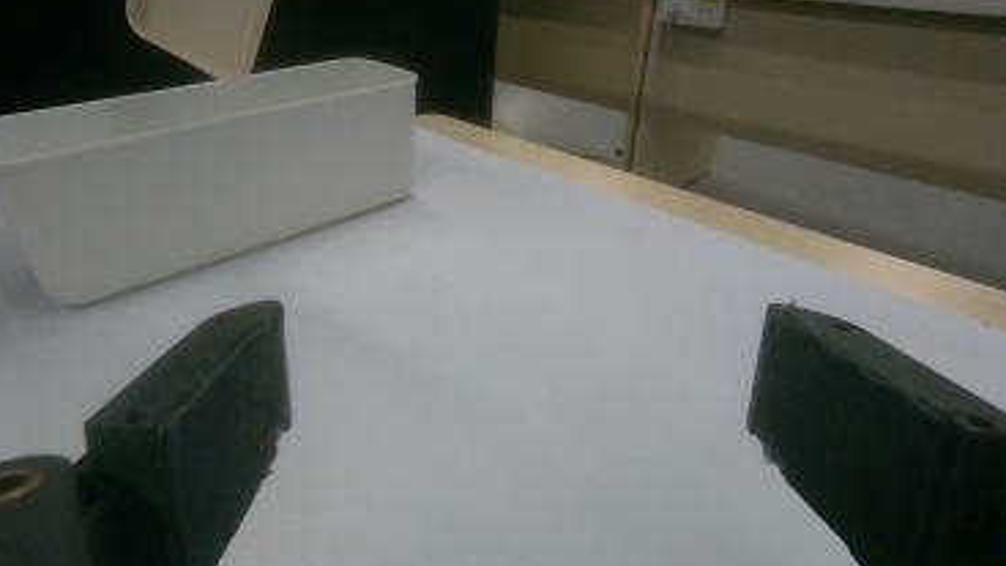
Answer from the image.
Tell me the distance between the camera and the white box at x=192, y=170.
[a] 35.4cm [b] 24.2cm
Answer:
[a]
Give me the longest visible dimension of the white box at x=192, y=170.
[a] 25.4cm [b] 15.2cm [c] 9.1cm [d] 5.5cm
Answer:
[a]
